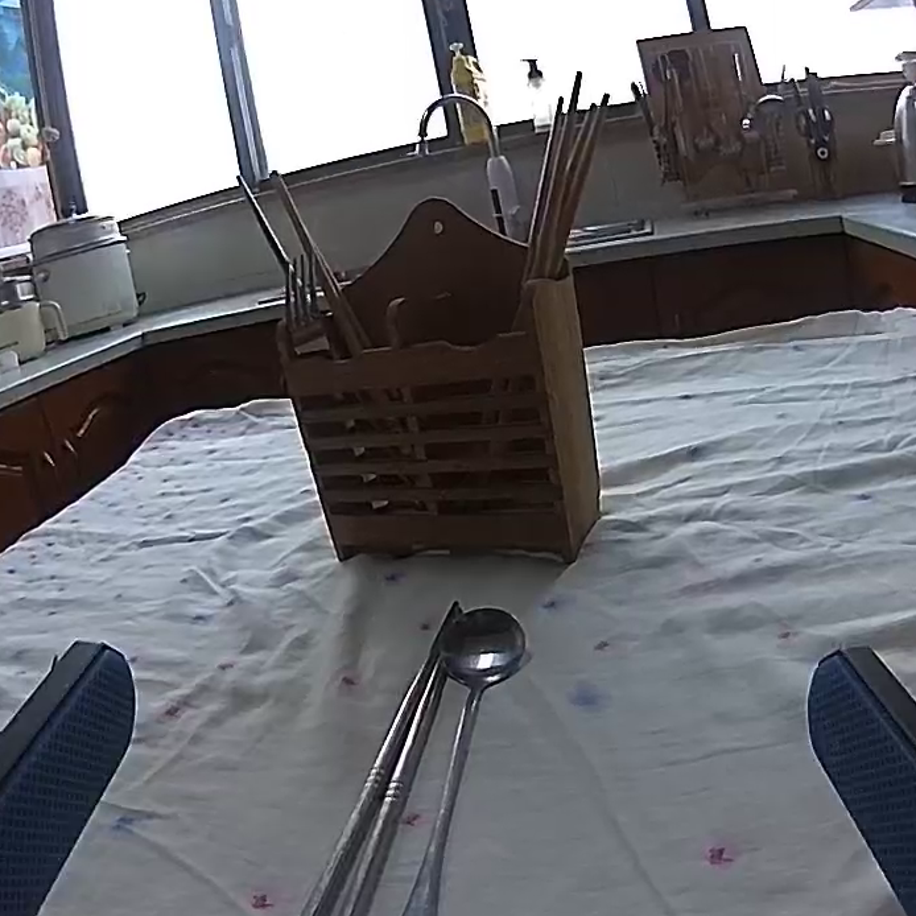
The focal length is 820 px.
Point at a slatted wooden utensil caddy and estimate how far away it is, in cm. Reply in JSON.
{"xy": [452, 438], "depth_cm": 40.8}
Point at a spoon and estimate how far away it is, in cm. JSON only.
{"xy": [489, 647], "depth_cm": 31.7}
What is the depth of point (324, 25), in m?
2.133
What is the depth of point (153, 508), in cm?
61.0
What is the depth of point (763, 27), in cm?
188.3
